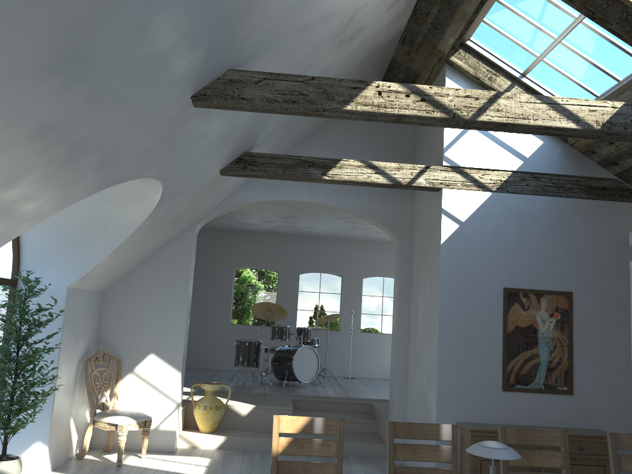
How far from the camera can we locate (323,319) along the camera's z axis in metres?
10.4

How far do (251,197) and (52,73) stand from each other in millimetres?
4482

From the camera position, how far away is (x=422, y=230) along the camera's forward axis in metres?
6.71

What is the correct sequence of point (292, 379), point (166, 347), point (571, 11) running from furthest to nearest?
point (292, 379)
point (166, 347)
point (571, 11)

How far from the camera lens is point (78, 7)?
243 cm

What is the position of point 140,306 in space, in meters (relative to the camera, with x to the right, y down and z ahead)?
(-2.13, 0.85, 6.85)

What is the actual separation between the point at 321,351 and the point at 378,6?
833 centimetres

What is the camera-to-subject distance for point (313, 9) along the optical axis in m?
4.09

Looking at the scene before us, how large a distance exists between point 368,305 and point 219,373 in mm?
3486

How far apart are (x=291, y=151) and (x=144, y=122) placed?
141 inches

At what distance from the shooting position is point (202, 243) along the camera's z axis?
12.2 m

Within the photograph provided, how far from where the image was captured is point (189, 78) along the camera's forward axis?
3680 mm

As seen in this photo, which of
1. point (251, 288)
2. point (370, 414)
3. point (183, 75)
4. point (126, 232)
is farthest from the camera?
point (251, 288)

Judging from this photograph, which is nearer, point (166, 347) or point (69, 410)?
point (69, 410)

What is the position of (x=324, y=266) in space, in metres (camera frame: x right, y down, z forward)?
(0.19, 0.64, 12.25)

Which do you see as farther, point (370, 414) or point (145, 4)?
point (370, 414)

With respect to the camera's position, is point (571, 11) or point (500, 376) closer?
point (571, 11)

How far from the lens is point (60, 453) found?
18.9ft

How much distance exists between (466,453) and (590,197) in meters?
3.00

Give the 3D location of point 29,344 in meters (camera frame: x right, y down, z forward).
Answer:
(-2.55, 0.96, 5.03)

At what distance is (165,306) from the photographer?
6.86 meters

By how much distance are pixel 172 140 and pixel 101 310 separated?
328cm

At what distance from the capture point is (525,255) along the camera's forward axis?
594cm
